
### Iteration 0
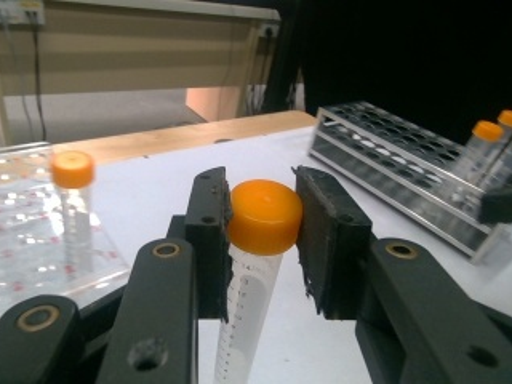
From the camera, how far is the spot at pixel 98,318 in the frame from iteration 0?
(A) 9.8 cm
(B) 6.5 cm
B
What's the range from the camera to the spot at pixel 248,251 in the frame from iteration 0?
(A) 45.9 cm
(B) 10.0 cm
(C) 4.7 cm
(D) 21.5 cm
B

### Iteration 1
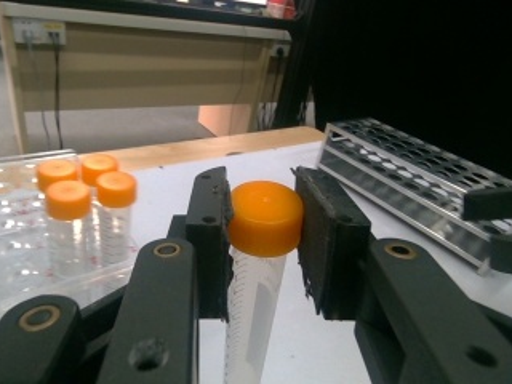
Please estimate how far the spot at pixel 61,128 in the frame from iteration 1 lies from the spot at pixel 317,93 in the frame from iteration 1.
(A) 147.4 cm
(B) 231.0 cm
A
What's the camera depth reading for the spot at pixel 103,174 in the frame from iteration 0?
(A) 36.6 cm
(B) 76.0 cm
A

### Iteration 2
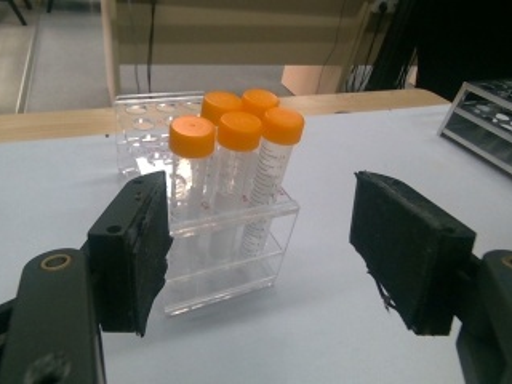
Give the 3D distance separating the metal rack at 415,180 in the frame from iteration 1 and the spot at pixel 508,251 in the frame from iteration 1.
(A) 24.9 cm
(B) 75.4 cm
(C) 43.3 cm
A
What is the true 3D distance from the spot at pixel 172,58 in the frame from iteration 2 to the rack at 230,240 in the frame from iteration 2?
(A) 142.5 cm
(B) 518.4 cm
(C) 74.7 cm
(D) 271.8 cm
A
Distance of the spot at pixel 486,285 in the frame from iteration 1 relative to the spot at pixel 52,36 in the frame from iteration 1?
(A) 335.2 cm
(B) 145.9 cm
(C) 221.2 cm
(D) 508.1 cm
B
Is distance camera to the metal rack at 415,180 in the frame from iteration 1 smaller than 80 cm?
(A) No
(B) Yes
B
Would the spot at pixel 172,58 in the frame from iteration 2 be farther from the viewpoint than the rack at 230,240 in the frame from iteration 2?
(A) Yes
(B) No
A
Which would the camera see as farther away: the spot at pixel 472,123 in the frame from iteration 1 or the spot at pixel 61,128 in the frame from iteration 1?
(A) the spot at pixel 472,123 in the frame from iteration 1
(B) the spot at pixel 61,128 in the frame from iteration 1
B
